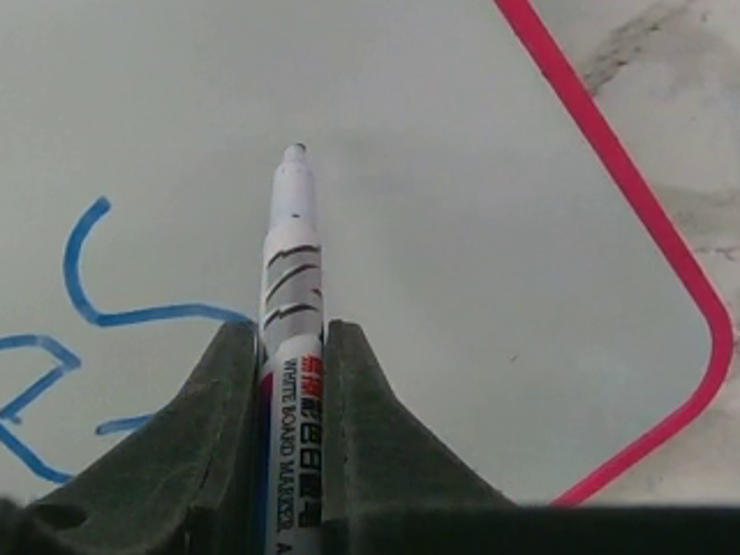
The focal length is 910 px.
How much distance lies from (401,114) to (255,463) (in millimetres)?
111

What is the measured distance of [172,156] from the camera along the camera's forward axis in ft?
0.635

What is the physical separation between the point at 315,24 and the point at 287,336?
84 mm

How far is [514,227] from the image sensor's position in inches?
8.66

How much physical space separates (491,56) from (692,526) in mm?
174

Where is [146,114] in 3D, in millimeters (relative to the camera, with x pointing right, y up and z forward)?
(-47, 35, 189)

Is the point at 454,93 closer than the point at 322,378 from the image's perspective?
No

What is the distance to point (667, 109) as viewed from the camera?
0.286m

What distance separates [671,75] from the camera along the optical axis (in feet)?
0.944

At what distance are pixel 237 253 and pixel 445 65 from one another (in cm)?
6.3

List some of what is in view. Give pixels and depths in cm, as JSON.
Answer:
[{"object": "marker", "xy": [290, 257], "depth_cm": 14.8}]

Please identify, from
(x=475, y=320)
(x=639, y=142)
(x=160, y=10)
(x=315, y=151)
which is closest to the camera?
(x=160, y=10)

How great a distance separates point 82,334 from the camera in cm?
20.7

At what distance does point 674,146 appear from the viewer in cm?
28.4

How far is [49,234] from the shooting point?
19.5cm

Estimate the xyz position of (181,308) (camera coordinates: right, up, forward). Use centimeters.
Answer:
(-4.4, -0.7, 21.0)

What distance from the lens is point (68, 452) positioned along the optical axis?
22.0 centimetres

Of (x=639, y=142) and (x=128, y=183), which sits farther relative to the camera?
(x=639, y=142)
